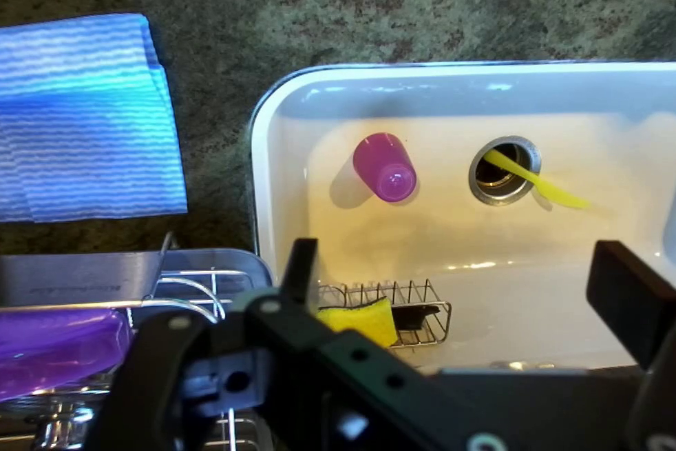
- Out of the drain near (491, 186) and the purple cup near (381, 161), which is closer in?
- The purple cup.
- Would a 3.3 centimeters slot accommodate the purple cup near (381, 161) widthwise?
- No.
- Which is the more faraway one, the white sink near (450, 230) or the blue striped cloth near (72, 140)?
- The white sink.
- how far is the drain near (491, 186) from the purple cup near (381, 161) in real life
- ~0.222 meters.
